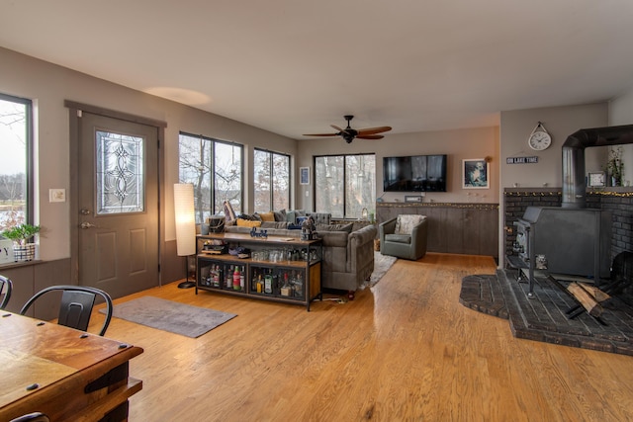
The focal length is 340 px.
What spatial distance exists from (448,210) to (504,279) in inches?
106

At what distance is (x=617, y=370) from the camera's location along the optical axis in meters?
2.52

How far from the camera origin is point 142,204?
4543 mm

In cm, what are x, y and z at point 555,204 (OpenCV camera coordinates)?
(362, -10, 517)

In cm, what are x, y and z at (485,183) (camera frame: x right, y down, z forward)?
(343, -56, 693)

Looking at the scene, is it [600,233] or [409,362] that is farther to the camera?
[600,233]

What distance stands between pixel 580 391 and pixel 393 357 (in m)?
1.22

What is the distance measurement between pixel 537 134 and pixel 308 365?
4.93 m

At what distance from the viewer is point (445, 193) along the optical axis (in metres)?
7.26

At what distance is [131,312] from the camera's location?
3.67 m

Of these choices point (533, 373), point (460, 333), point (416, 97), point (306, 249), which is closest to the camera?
point (533, 373)

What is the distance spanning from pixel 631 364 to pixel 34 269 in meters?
5.31

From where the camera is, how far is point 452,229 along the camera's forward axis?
23.5 ft

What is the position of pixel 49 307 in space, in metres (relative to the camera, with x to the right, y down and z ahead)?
(-2.76, 1.00, 3.54)

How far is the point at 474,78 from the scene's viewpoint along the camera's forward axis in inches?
155

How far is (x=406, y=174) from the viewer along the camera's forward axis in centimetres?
745

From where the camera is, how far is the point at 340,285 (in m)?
4.12

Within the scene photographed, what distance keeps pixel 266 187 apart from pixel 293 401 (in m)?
5.68

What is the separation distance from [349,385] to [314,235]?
1.89 metres

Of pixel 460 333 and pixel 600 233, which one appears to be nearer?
pixel 460 333

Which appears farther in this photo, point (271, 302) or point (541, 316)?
point (271, 302)

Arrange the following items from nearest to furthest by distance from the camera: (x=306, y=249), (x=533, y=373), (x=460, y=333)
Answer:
(x=533, y=373)
(x=460, y=333)
(x=306, y=249)

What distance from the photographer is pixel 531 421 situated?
6.38ft
